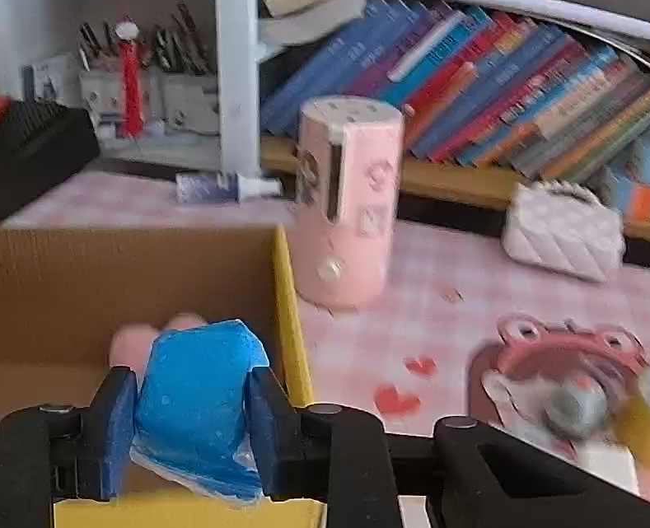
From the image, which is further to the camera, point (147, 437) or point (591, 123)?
point (591, 123)

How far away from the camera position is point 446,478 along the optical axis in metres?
0.09

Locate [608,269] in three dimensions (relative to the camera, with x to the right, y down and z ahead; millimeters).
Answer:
(288, 8, 572)

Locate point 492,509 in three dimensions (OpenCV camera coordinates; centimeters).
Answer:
(2.2, 3.0, 7.0)

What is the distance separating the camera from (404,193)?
2.415 feet

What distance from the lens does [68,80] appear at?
0.91 m

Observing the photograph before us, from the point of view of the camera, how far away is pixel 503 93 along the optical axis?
674mm

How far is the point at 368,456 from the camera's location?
8.6cm

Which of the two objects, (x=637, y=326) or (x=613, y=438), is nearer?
(x=613, y=438)

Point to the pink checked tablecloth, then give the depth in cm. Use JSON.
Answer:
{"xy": [455, 282], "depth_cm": 57.4}

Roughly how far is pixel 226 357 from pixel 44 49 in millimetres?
918

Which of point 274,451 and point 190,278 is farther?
point 190,278

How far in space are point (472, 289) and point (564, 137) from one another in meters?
0.25

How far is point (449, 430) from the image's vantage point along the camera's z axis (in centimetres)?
9.5

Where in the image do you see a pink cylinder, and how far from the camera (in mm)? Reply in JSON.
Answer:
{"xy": [346, 200], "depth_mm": 471}

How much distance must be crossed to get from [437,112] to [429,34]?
0.299 ft

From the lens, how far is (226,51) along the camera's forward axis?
2.099 ft

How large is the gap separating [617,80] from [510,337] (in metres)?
0.35

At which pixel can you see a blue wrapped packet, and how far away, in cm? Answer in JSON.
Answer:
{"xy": [199, 401], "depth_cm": 13.3}

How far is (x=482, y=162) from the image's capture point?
0.72 m
